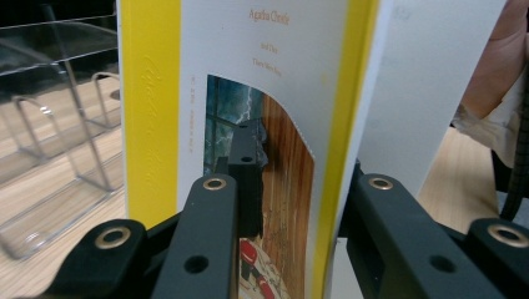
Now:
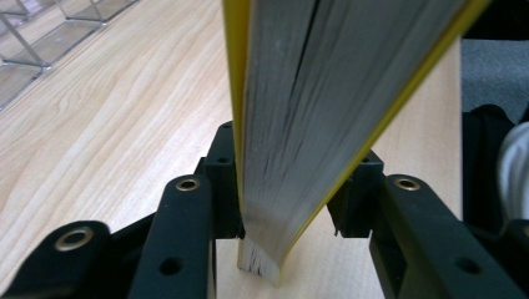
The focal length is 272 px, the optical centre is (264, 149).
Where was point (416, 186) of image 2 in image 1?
on the gripper
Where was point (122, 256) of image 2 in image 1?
on the gripper
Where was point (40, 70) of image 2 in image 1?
[105, 193]
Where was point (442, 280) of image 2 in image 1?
on the gripper
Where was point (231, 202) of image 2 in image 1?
on the gripper
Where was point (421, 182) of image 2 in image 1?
on the gripper
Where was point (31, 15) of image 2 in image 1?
[110, 126]
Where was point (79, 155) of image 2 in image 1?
out of view
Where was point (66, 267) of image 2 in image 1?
on the gripper
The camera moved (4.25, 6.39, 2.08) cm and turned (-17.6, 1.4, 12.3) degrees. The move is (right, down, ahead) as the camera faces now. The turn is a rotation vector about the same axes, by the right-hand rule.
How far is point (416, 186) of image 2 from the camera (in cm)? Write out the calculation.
Match in image 1: it moves with the camera, so can't triangulate
Depth by eye: about 7.7 cm
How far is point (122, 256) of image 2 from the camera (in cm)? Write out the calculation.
Match in image 1: it moves with the camera, so can't triangulate
Depth by eye: about 6.6 cm
